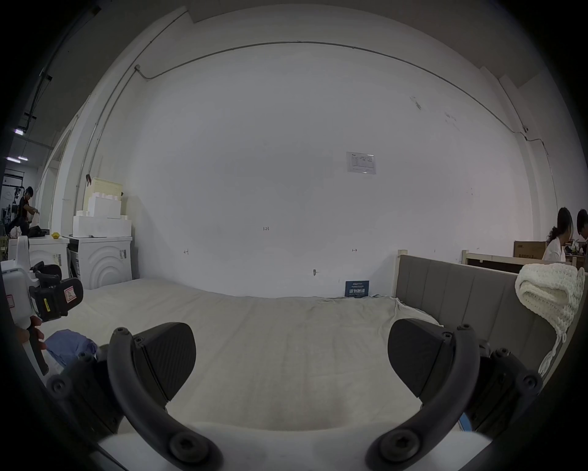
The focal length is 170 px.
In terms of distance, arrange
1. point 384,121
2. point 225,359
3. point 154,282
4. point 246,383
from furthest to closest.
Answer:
point 384,121 → point 154,282 → point 225,359 → point 246,383

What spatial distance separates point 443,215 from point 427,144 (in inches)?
25.94

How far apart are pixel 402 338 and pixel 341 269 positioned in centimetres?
113.5

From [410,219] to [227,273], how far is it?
1436 mm

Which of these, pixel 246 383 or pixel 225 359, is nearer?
pixel 246 383

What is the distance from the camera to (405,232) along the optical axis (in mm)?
1149

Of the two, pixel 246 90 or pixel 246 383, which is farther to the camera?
pixel 246 90

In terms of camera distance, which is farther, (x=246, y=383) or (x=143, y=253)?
(x=143, y=253)

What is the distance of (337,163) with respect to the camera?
116.6 cm

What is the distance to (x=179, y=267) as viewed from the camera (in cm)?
119.1

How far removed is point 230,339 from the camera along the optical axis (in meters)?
0.565

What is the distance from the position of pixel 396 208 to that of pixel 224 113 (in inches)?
63.46

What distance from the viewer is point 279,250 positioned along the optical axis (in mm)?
1172

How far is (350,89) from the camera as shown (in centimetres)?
116.0

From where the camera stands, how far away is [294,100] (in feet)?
3.849

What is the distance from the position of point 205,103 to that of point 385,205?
1.832m

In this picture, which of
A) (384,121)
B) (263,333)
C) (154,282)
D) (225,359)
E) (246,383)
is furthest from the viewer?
(384,121)

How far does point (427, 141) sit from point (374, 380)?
1801 mm

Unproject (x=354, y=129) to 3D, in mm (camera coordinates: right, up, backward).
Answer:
(477, 840, -1161)

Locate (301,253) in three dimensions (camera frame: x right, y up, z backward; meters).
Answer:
(0.047, -0.120, -1.169)

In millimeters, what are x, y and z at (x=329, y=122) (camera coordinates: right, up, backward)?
(279, 887, -1166)

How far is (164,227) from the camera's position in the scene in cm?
120.2

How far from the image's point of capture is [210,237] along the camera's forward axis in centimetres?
118.7
